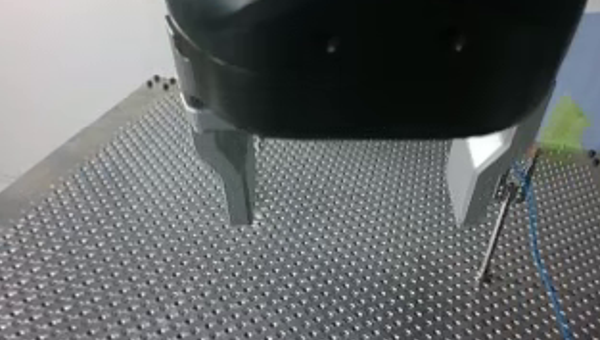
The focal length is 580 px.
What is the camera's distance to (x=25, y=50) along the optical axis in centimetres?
167.2

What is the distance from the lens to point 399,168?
0.868 meters

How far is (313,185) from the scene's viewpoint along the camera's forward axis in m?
0.805

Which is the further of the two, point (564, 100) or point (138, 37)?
point (138, 37)

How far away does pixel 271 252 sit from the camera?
0.670 meters

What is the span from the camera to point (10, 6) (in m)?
1.618

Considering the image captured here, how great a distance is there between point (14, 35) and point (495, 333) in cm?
155.6

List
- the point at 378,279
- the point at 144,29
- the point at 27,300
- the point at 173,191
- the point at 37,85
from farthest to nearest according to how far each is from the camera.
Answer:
1. the point at 37,85
2. the point at 144,29
3. the point at 173,191
4. the point at 378,279
5. the point at 27,300

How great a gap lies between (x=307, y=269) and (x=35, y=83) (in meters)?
1.368

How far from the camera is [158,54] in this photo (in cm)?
157.5

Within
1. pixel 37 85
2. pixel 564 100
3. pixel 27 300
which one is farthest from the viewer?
pixel 37 85

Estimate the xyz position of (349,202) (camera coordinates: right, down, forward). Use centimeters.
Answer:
(6.7, 4.4, 77.6)

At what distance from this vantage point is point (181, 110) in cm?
97.6

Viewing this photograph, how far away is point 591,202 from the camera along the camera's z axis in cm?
82.8

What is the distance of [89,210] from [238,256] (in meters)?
0.199

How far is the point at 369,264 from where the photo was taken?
66.6cm

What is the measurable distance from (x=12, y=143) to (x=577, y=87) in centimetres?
160.9

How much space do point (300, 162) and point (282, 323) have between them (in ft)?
1.082

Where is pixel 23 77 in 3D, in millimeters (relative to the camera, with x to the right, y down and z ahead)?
(-798, -265, 1717)

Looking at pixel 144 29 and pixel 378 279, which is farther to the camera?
pixel 144 29

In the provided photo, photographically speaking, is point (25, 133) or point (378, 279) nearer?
point (378, 279)

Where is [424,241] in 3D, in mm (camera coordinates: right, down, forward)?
(154, 87, 712)

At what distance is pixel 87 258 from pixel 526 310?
47.8 cm
